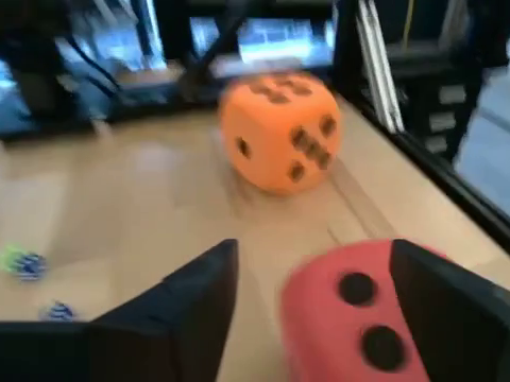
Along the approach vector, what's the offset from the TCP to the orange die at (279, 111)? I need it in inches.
About 7 in.
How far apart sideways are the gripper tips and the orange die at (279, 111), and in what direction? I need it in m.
0.01 m to the left.
